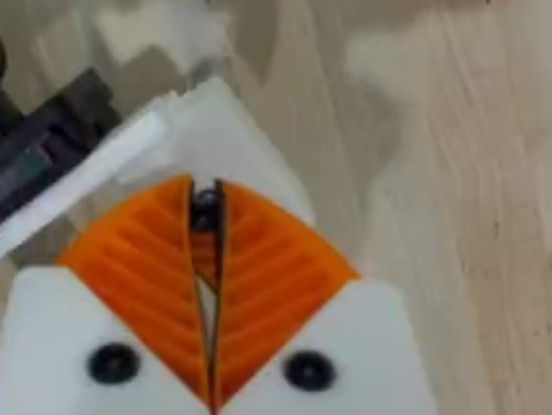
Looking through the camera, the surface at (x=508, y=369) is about 17.0 inches away.
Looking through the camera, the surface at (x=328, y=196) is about 15.7 inches away.
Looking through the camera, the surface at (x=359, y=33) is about 14.7 inches away.
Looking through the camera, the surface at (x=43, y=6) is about 14.3 inches away.
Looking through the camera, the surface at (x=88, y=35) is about 14.5 inches away.
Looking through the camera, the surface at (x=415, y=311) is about 16.5 inches away.
